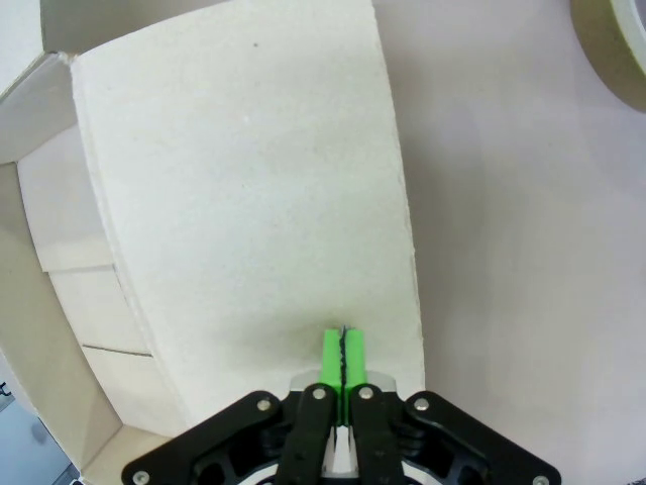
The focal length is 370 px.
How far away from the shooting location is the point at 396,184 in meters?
0.111

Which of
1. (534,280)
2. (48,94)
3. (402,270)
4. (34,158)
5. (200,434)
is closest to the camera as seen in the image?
(200,434)

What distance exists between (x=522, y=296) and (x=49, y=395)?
445 mm

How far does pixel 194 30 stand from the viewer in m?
0.096

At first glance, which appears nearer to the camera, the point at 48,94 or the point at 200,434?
the point at 200,434

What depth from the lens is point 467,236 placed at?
0.660 feet

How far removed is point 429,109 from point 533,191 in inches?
3.00

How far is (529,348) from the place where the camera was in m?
0.215

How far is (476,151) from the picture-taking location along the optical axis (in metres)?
0.182

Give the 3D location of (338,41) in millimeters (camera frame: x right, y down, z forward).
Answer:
(5, -63, 95)

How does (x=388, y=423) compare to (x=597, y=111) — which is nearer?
(x=388, y=423)

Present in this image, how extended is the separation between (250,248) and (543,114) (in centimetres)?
17.1

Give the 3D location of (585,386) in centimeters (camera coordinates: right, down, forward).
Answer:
(20.5, 10.5, 21.3)

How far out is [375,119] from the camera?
0.340 ft

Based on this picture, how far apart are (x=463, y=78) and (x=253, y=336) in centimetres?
16.7

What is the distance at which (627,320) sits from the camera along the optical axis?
0.189 metres

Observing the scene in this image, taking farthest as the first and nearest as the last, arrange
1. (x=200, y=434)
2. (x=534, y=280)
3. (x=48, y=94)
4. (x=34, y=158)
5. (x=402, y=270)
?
(x=34, y=158) → (x=534, y=280) → (x=48, y=94) → (x=402, y=270) → (x=200, y=434)

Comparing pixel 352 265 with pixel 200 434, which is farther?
pixel 352 265

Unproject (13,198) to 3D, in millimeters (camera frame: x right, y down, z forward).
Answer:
(-320, -55, 270)

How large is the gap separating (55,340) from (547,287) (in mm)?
454

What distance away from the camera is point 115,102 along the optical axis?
110mm

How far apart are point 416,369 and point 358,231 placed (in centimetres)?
6.3

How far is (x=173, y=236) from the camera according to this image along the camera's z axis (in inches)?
4.87
